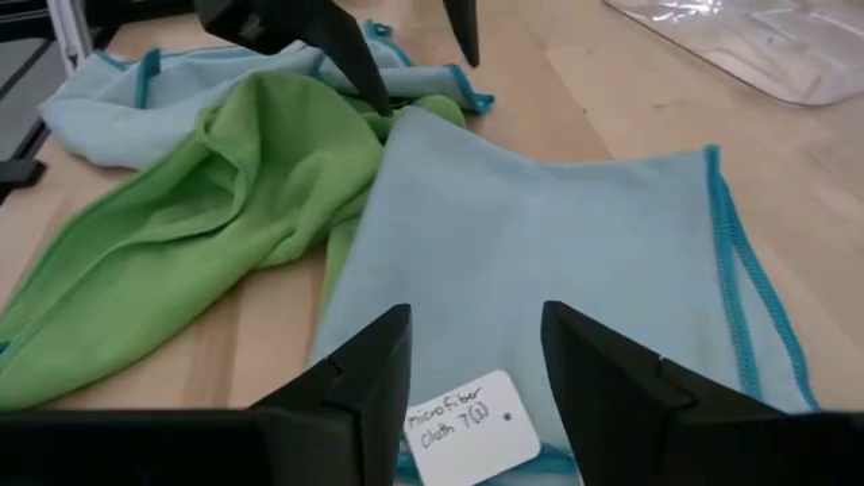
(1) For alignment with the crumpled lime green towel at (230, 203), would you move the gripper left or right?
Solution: Left
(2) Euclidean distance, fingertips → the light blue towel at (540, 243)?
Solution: 14.1 cm
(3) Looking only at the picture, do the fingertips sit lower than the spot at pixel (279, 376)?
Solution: No
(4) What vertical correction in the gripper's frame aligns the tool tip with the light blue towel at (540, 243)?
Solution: Down: 2.8 cm
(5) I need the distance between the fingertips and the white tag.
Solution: 9.1 cm
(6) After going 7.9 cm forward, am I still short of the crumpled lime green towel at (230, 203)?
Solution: Yes
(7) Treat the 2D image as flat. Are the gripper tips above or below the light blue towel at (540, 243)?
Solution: Below
